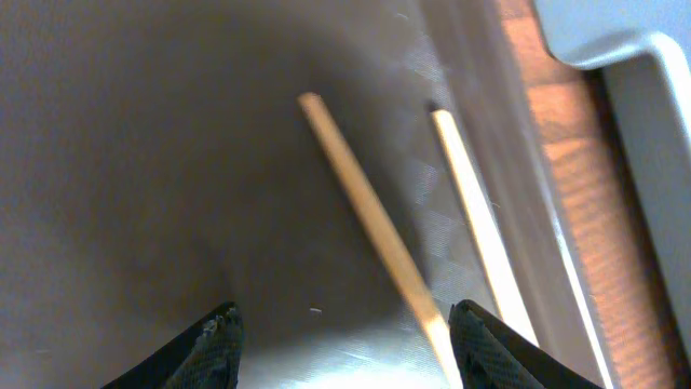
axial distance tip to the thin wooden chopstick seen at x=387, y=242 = 2.0 cm.
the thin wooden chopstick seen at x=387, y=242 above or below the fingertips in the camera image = Above.
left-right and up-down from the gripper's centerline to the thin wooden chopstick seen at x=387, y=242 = Right 1.3 cm and up 1.1 cm.
